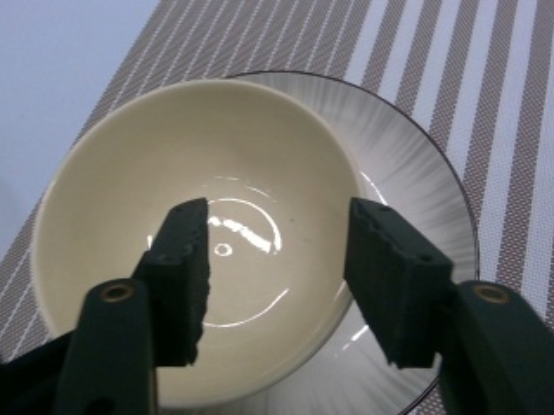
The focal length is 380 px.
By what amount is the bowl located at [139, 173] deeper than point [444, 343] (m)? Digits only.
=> 0.095
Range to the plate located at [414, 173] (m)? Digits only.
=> 0.193
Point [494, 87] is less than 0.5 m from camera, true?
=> yep
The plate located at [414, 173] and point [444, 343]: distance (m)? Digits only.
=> 0.131
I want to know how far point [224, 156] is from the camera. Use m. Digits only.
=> 0.181
